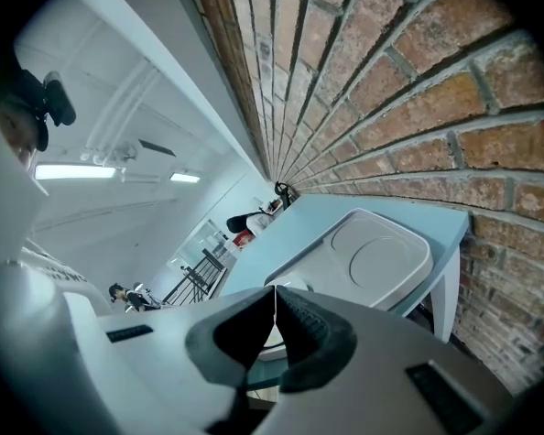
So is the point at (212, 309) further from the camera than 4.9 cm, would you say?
Yes
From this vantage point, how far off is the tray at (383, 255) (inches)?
6.4
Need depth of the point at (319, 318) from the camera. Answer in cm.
6.0
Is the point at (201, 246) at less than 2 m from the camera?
No
